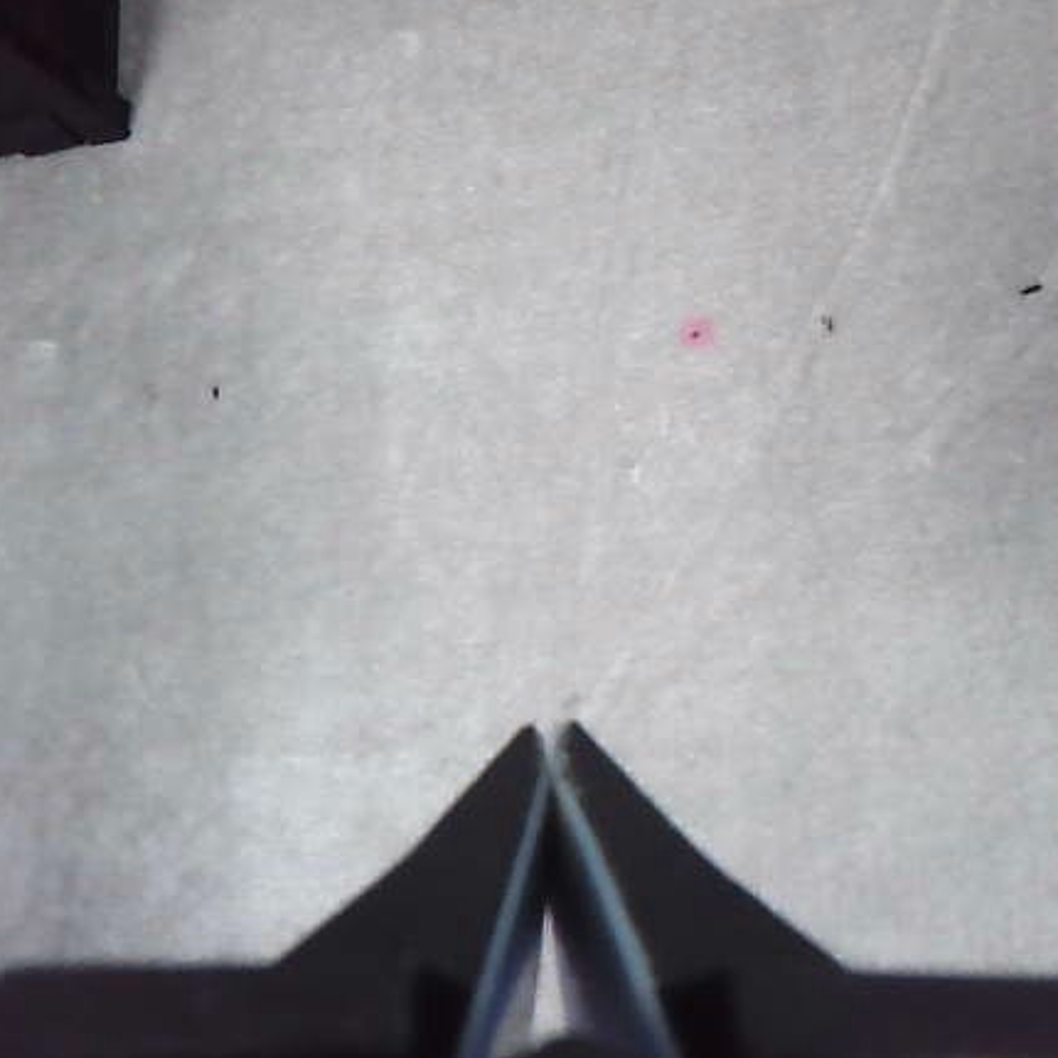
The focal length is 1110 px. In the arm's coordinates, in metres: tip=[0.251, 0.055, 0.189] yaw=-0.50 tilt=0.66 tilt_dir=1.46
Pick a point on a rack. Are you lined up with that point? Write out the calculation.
Rack: pixel (20, 52)
Going straight down, the gripper lands at: (737, 781)
Gap right in the picture ~ -0.208 m
Gap up in the picture ~ 0.220 m
Picture right, in the arm's axes = (cos(yaw), sin(yaw)) = (cos(-0.50), sin(-0.50)) = (0.878, -0.479)
Picture up, in the arm's axes = (-sin(yaw), cos(yaw)) = (0.479, 0.878)
Move = gap right * picture right + gap up * picture up = -0.208 * (0.878, -0.479) + 0.220 * (0.479, 0.878) = (-0.077, 0.293) m
New position = tip + move = (0.251, 0.055) + (-0.077, 0.293) = (0.174, 0.348) m
Length of the move = sqrt((-0.077)**2 + 0.293**2) = 0.303 m
Lined up (within 0.02 m)? 0.303 >= 0.02, so no
